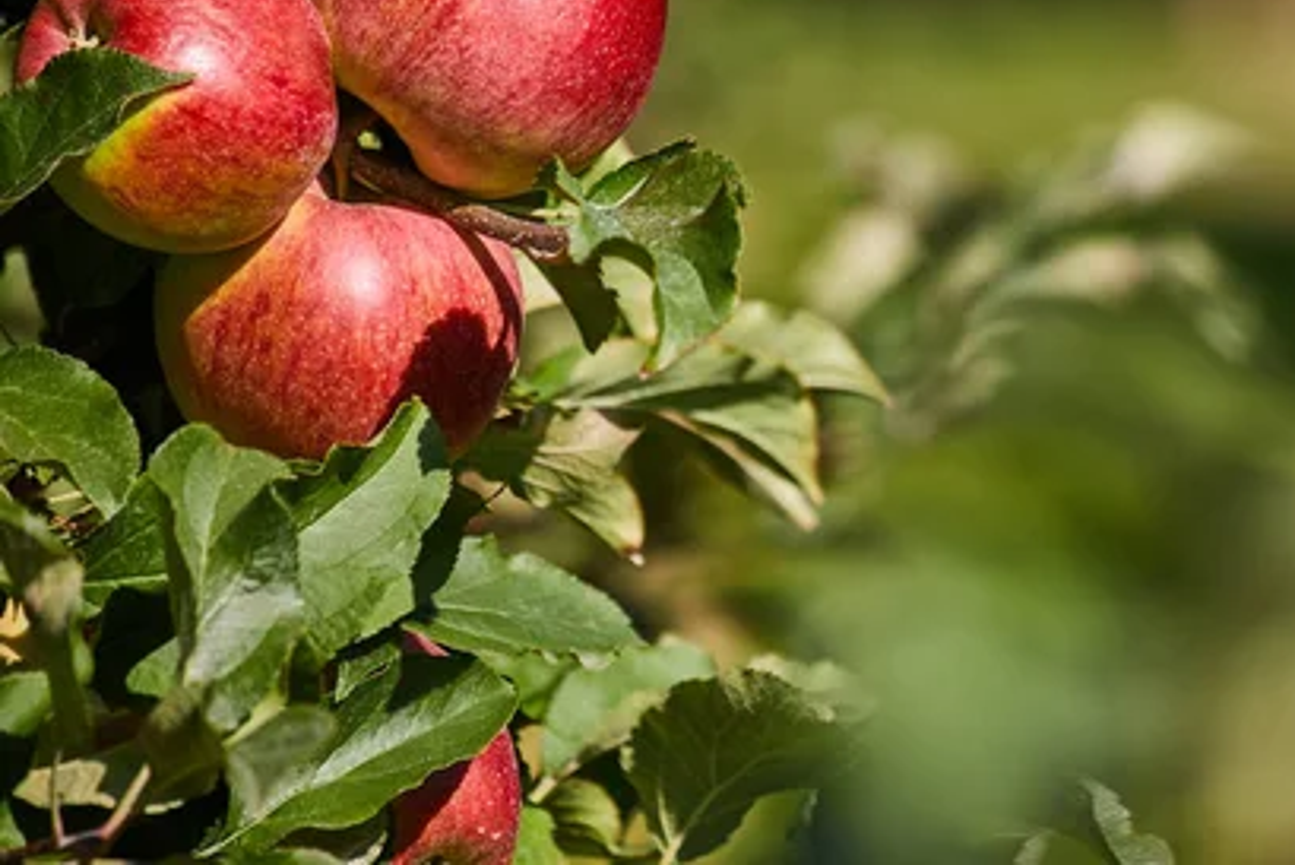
Query: Judging by the image, how wide do you think the ripe red apple at <340, 327> is, in mm? A rough figure will do. Digits only.
Result: 73
Query: I want to know how far the ripe red apple at <340, 327> is from the camera. (Unit: mm) A rough figure will do. Digits only.
Result: 767
